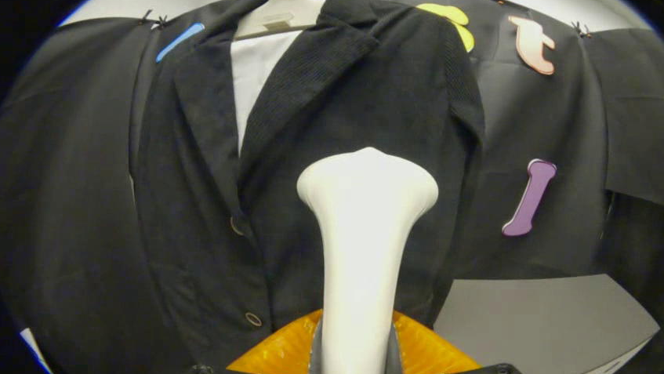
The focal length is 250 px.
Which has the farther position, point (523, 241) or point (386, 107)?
point (523, 241)

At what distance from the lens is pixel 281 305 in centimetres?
23.7

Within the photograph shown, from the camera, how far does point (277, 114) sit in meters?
0.206

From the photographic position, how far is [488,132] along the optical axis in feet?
1.967

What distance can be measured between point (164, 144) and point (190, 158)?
0.054 metres

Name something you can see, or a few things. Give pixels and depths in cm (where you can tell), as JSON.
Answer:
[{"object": "dark jacket", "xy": [294, 129], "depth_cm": 21.2}, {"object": "pale hanger", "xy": [279, 11]}, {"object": "grey counter", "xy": [539, 324], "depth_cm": 23.0}, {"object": "garment steamer", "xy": [361, 271], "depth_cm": 11.4}]

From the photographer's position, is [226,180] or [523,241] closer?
[226,180]

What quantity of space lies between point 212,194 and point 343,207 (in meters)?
0.168

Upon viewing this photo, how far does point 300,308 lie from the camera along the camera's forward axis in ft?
0.765

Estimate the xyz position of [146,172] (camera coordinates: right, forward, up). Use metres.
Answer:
(-0.237, 0.256, 0.028)

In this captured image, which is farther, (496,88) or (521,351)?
(496,88)

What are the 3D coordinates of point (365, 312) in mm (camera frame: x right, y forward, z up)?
(14, 101, -65)

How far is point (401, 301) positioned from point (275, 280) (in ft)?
0.431

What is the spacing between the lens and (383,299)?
0.107 meters

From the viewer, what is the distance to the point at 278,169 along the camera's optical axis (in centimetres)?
22.5

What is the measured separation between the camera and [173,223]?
251 millimetres

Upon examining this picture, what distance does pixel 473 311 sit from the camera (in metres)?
0.308

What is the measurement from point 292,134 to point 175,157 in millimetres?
150
